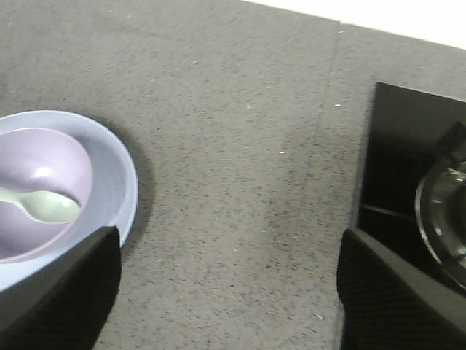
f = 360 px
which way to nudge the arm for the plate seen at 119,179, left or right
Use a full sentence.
Relative to the gripper, the plate seen at 119,179 is on the left.
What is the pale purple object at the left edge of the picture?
It looks like a pale purple bowl, only partly in view.
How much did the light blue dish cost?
Can't tell from the photo.
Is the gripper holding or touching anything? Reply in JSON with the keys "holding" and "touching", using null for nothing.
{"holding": null, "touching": null}
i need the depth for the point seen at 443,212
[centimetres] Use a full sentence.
Looking through the camera, the point seen at 443,212 is about 38.6 cm away.
